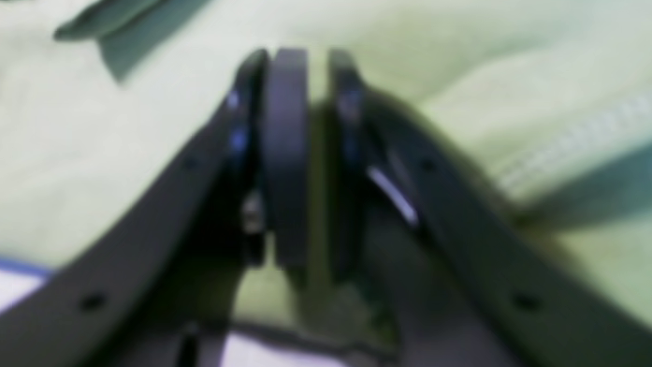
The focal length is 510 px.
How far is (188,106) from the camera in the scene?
14.6 centimetres

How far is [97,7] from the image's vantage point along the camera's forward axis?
0.502 ft

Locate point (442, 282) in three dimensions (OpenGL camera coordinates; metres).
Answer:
(0.016, -0.013, -0.071)

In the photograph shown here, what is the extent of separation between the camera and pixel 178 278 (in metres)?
0.071

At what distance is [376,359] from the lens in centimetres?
10.8

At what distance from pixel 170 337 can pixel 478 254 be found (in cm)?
4.2

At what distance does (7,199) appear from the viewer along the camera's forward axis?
0.169 metres

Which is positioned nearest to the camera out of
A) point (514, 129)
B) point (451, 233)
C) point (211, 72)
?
point (451, 233)

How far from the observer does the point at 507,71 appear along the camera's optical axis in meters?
0.107

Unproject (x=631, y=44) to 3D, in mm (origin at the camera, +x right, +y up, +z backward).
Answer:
(58, 27, -97)

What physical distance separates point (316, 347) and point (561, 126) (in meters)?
0.067

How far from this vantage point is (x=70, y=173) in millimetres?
161

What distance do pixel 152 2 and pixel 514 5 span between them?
0.347 feet

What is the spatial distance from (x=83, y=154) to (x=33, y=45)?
5.2 centimetres

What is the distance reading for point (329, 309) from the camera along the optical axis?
10.7 cm

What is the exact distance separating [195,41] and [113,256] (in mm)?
95

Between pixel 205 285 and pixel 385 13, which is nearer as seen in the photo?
pixel 205 285

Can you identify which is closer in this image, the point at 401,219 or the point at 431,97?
the point at 401,219

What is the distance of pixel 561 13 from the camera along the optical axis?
102mm

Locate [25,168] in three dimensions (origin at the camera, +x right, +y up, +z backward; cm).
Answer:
(-10.1, 0.5, -17.1)

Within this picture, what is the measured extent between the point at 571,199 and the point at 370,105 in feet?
0.134

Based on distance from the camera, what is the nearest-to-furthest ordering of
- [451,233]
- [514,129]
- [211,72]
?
[451,233] → [514,129] → [211,72]
